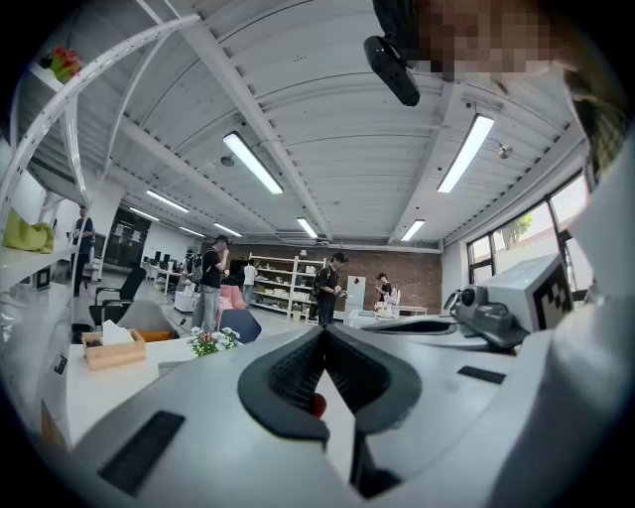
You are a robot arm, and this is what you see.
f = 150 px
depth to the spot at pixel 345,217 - 12.7 feet.
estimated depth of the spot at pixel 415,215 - 10.4 feet.
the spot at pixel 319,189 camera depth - 9.3 feet.
